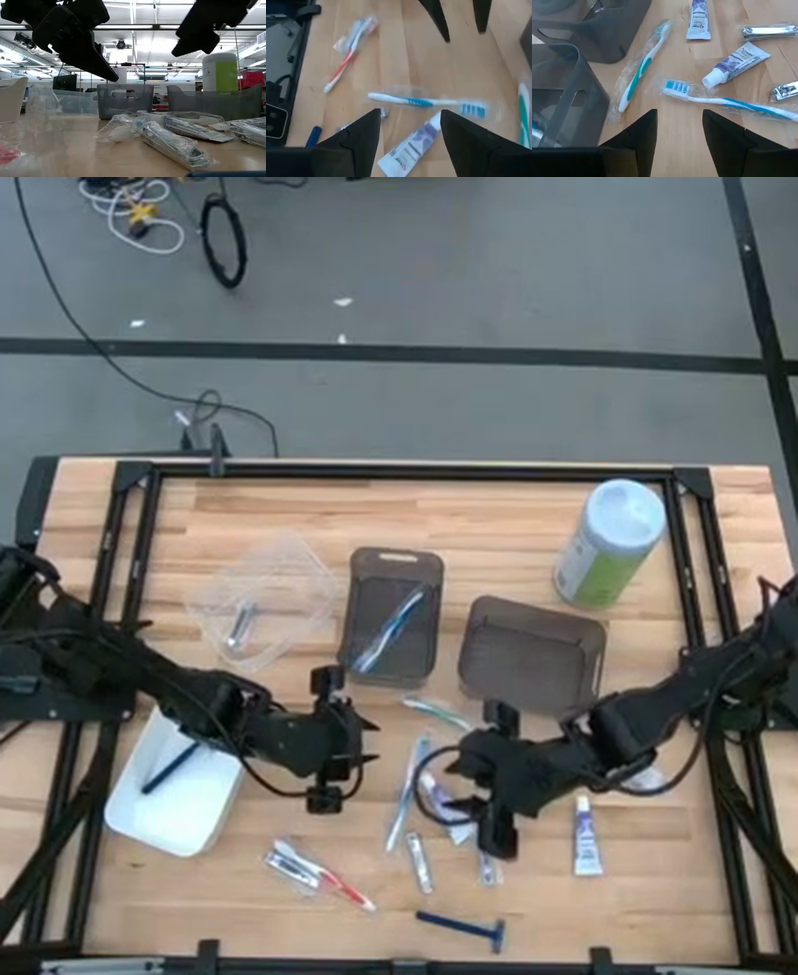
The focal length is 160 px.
Question: Approach-axis distance from fingertips to the small tube at pixel (x=407, y=149), please.
Answer: 0.060 meters forward.

Question: Where is the small tube at pixel (x=407, y=149) vertically relative to where my hand is pointing, in the wrist camera image?
Answer: Target offset 0.082 meters down.

Question: fingertips—the blue-and-white toothbrush at pixel (x=427, y=102) distance?
Answer: I estimate 0.113 meters.

